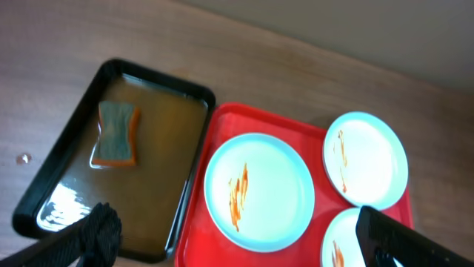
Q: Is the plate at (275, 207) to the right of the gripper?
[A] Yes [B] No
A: [A] Yes
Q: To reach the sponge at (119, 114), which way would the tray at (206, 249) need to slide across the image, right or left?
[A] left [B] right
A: [A] left
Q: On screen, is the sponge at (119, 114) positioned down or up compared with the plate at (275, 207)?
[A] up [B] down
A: [A] up
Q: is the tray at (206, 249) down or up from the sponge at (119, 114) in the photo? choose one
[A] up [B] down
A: [B] down
